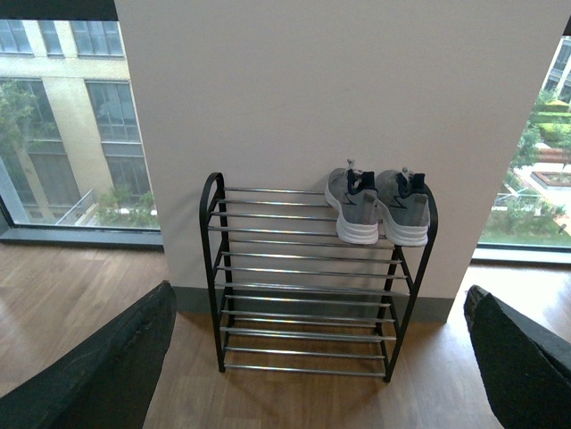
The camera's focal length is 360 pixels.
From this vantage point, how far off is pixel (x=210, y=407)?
87.5 cm

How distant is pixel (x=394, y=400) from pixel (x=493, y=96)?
73.6 cm

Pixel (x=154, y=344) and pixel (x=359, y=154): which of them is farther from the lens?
Pixel (x=359, y=154)

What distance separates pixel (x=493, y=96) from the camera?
71.2 cm

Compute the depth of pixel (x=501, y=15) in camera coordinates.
63.0 cm

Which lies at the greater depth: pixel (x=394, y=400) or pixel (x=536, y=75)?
Pixel (x=394, y=400)

